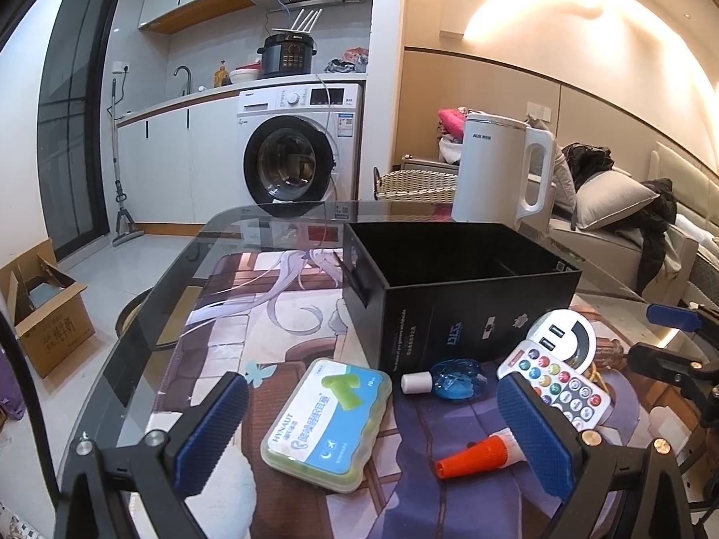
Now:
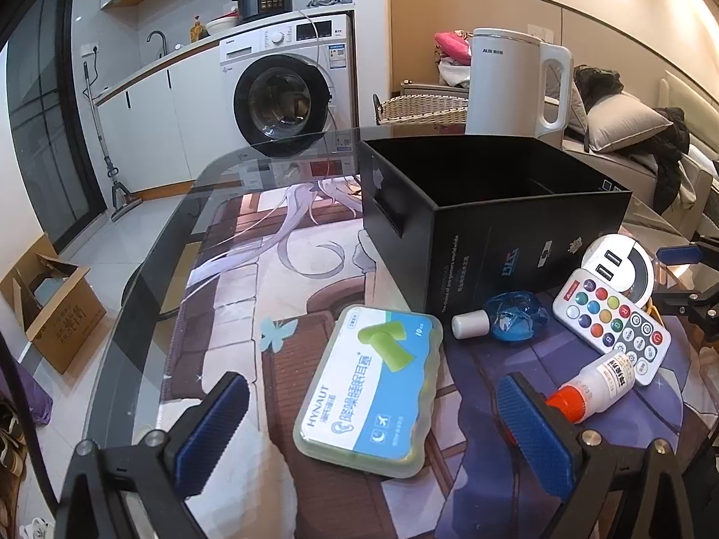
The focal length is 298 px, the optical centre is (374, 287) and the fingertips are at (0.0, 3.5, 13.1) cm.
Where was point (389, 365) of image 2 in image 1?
[342, 405]
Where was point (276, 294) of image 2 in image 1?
[261, 343]
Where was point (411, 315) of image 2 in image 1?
[367, 370]
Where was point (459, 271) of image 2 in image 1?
[407, 338]
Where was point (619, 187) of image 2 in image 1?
[571, 267]
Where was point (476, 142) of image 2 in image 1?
[446, 229]
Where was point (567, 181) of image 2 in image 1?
[530, 262]
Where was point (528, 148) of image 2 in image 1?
[495, 233]
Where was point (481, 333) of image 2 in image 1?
[424, 390]
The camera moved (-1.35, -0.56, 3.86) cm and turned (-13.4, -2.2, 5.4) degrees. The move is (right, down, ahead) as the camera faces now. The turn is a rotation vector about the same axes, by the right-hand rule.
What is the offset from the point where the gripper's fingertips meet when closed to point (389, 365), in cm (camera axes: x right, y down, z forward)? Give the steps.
Match in image 1: (342, 405)
Lens distortion: too large to triangulate
Estimated depth ≈ 12.7 cm
Right of the camera = (x - centre x) * depth / focal length = (389 - 374) * 12.7 / 298 = 0.6 cm
Down from the camera = (y - centre y) * depth / focal length = (365 - 287) * 12.7 / 298 = 3.3 cm
Offset = (right, down, depth) - fingertips = (0.6, 3.3, 12.7) - (0.0, 3.5, 13.1) = (0.6, -0.2, -0.4) cm
Between the fingers? yes
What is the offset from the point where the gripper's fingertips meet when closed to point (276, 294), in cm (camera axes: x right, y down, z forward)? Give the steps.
Match in image 1: (261, 343)
Lens distortion: too large to triangulate
Estimated depth ≈ 19.0 cm
Right of the camera ≈ -6.5 cm
Down from the camera ≈ 0.5 cm
Offset = (right, down, depth) - fingertips = (-6.5, 0.5, 19.0) - (0.0, 3.5, 13.1) = (-6.5, -3.0, 5.9) cm
Between the fingers? no
